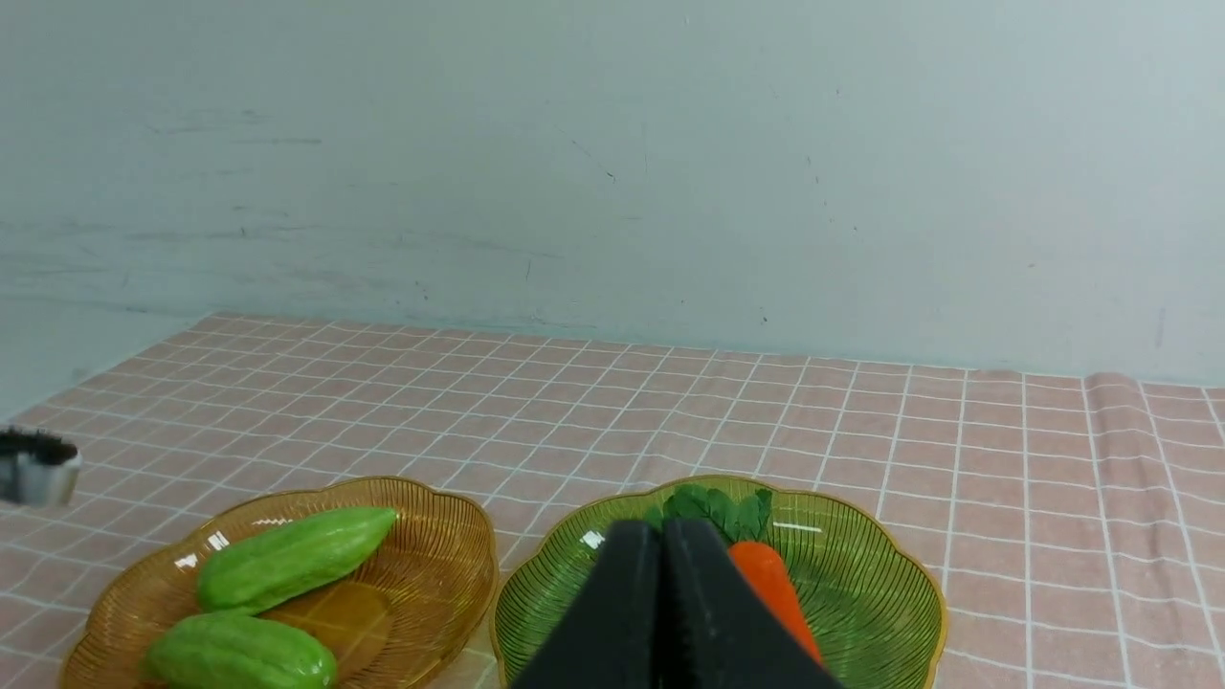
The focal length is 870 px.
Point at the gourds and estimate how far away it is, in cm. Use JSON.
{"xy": [240, 653], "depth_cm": 46.6}
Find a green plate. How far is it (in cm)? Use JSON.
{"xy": [861, 583], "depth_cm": 52.1}
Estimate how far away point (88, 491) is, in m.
0.754
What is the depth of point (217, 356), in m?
1.012
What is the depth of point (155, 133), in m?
1.010
